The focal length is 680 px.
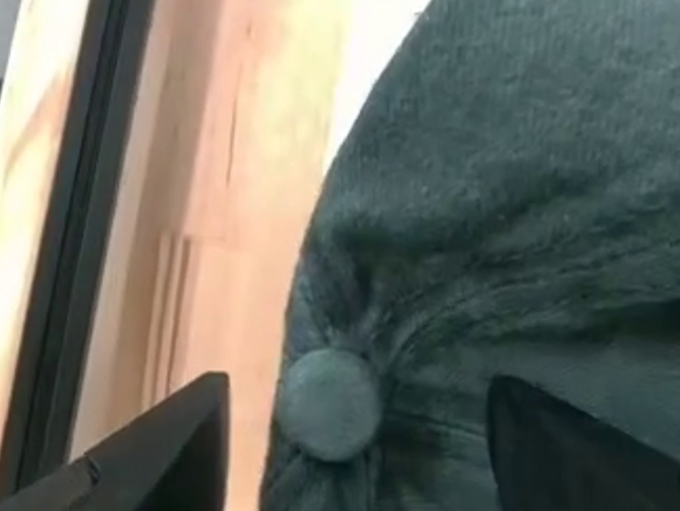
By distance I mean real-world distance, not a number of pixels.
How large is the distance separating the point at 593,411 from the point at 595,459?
3.1cm

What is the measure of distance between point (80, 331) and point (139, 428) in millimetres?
155

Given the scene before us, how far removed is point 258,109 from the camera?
0.256m

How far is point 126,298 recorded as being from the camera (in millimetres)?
234

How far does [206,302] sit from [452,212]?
15.1 cm

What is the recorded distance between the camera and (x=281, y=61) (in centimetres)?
26.0

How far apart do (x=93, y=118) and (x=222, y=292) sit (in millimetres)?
74

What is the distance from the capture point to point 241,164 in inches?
9.90

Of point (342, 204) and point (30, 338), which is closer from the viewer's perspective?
point (342, 204)

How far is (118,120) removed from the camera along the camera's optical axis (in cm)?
23.5

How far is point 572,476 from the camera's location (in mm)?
79

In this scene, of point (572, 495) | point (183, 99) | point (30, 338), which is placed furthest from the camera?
point (183, 99)

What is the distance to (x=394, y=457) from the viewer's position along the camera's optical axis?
106 millimetres

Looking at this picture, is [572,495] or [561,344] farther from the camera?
[561,344]

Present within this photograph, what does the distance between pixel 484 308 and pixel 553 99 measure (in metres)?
0.034

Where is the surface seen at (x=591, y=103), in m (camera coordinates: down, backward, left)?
(-0.023, -0.107, -0.038)

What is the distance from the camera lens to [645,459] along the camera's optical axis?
0.250 feet

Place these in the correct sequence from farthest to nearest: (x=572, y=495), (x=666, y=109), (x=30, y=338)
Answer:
1. (x=30, y=338)
2. (x=666, y=109)
3. (x=572, y=495)

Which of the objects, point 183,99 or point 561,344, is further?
point 183,99

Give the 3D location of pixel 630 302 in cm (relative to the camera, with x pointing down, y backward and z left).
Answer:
(0.7, -10.6, -4.5)

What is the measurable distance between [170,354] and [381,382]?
147 millimetres

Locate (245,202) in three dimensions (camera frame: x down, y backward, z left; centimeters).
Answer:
(-1.9, -25.0, 3.5)

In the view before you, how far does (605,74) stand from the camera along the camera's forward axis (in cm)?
10.7
